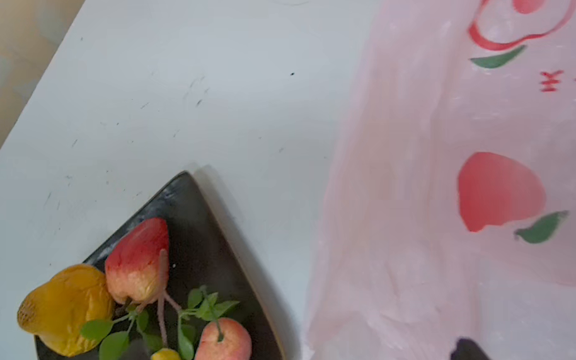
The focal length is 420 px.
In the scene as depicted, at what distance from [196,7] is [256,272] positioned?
1.112 ft

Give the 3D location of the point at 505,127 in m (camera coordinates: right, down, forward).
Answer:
(0.125, -0.029, 0.238)

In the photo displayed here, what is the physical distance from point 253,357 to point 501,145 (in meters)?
0.22

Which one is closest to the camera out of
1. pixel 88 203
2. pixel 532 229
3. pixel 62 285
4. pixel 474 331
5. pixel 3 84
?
pixel 532 229

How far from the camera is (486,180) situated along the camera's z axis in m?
0.25

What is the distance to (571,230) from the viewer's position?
22.5 cm

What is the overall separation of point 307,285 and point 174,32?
0.36m

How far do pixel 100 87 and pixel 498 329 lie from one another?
512 mm

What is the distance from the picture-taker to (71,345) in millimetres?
368

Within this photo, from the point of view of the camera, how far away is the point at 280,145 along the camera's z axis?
1.315ft

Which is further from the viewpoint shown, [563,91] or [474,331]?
[474,331]

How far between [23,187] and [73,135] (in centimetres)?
8.5

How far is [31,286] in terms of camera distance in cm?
47.8

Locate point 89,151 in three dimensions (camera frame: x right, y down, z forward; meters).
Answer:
(-0.237, -0.035, 0.518)

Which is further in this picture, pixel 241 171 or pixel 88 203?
pixel 88 203

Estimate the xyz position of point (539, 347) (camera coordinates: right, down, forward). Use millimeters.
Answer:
(151, 92, 262)

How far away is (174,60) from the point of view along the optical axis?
513 mm

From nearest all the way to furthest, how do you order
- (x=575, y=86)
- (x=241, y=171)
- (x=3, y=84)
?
1. (x=575, y=86)
2. (x=241, y=171)
3. (x=3, y=84)

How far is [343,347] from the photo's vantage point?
0.32 metres

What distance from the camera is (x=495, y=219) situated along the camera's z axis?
0.25 m

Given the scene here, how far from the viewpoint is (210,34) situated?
0.50m

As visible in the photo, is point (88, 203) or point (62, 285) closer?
point (62, 285)

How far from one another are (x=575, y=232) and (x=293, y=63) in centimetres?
28.7
